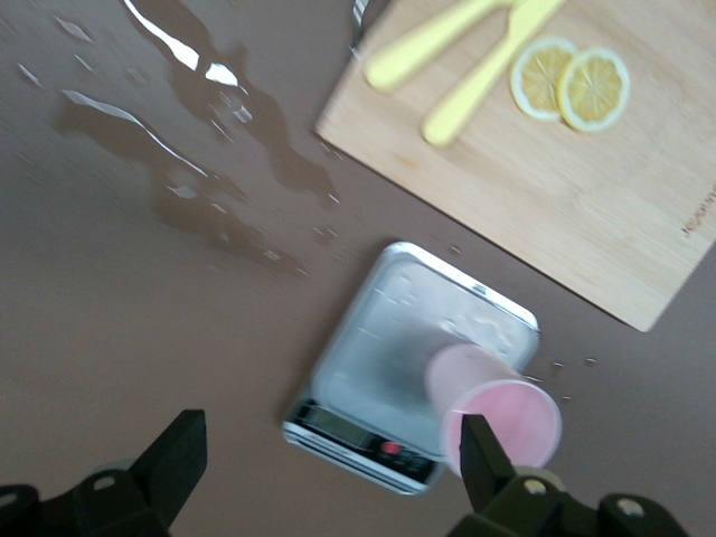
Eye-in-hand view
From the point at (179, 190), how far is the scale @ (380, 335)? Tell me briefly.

Roughly 19.9 centimeters in a straight line.

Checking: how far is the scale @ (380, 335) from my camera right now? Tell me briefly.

The scale @ (380, 335) sits about 34.4 centimeters away.

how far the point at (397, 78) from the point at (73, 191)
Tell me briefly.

approx 27.0 centimeters

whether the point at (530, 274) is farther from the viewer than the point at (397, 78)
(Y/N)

Y.

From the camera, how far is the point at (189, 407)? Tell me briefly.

39.1 centimeters.

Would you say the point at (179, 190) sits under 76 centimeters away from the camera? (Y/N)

Y.

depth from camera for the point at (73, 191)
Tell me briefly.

Somewhere near 34.4 centimeters.

